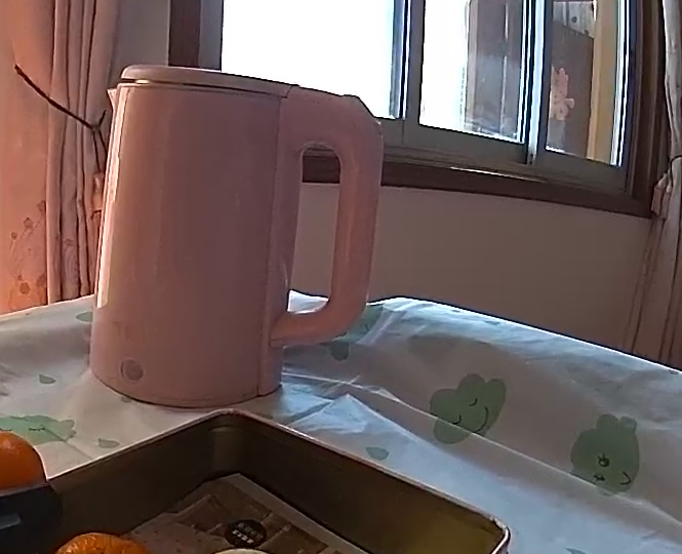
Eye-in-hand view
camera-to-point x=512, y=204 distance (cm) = 170.9
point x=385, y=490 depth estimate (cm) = 24.9
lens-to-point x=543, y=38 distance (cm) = 175.5
